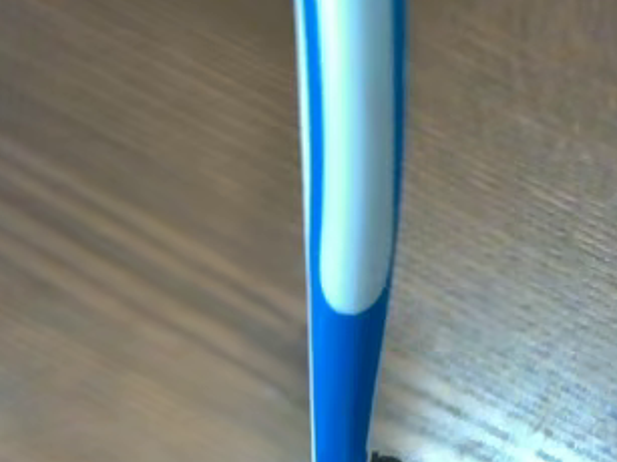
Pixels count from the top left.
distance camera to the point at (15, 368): 20 centimetres
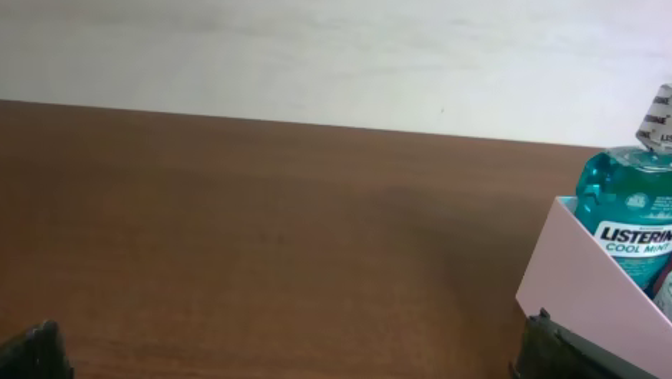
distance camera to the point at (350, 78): 60 centimetres
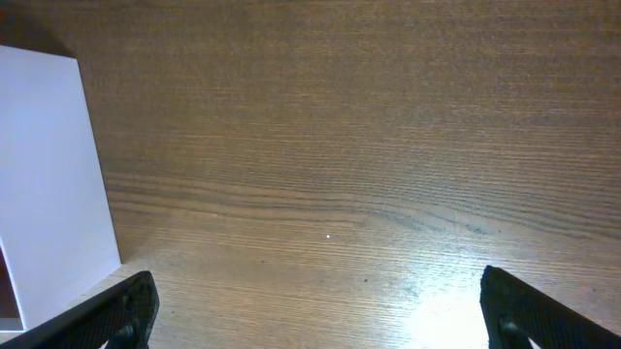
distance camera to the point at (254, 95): 25 centimetres
